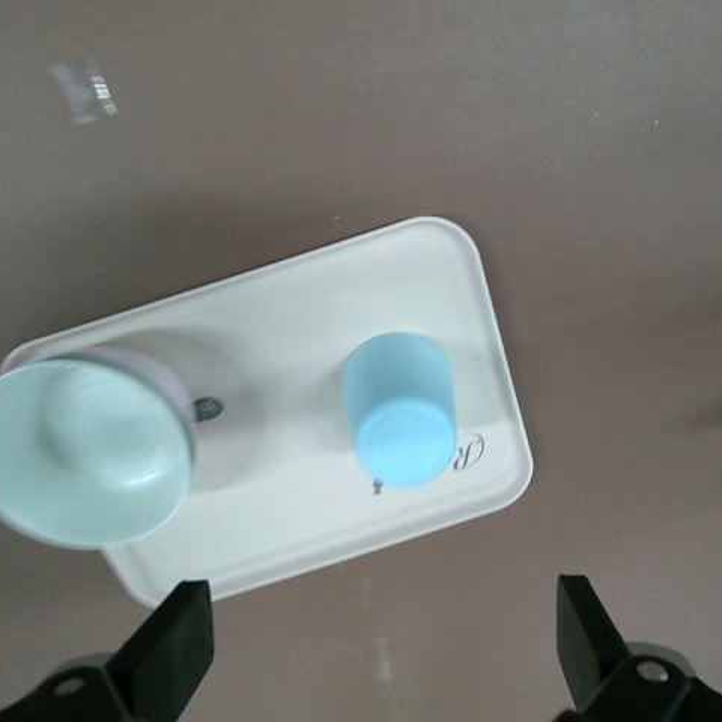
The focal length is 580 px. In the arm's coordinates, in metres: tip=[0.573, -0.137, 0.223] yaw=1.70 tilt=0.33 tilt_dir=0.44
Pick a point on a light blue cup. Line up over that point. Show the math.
Light blue cup: pixel (397, 376)
Going straight down, the gripper lands at: (369, 323)
Gap right in the picture ≈ 0.015 m
Gap up in the picture ≈ -0.012 m
Picture right, in the arm's axes = (cos(yaw), sin(yaw)) = (cos(1.70), sin(1.70)) = (-0.129, 0.992)
Picture up, in the arm's axes = (-sin(yaw), cos(yaw)) = (-0.992, -0.129)
Move = gap right · picture right + gap up · picture up = 0.015 · (-0.129, 0.992) + (-0.012) · (-0.992, -0.129) = (0.010, 0.016) m
Goal = tip + move = (0.573, -0.137) + (0.010, 0.016) = (0.583, -0.121) m
Length of the move = √(0.010² + 0.016²) = 0.019 m
Lined up already (within 0.02 m)? 0.019 < 0.02, so yes
